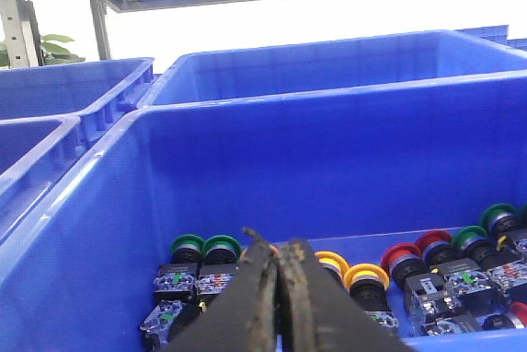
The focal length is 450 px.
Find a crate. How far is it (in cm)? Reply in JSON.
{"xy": [437, 56], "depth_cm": 68.6}
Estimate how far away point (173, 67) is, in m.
0.627
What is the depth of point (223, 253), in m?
0.418
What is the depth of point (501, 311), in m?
0.370
